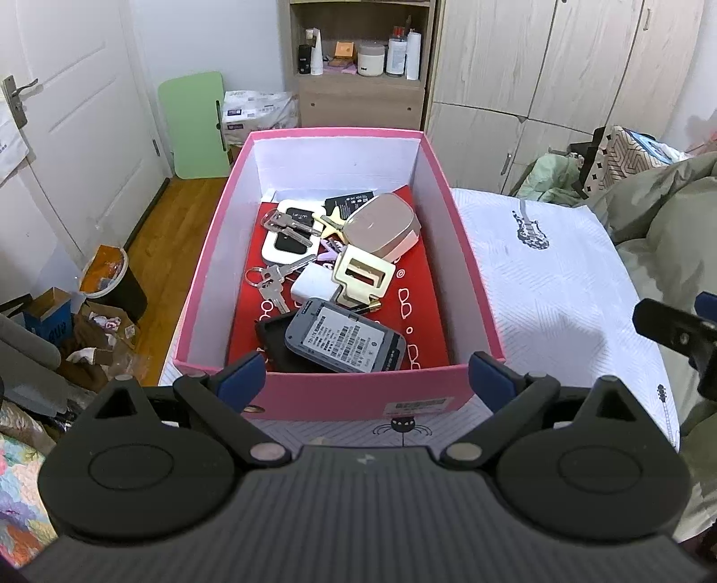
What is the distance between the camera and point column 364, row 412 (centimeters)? Roughly 24.3 cm
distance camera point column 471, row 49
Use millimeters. Roughly 883 mm
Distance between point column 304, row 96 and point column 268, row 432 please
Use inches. Roughly 46.1 in
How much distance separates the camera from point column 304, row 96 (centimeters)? Roughly 109.5 cm
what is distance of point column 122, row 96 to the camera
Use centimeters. Roughly 108.2 cm
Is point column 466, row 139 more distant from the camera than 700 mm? Yes
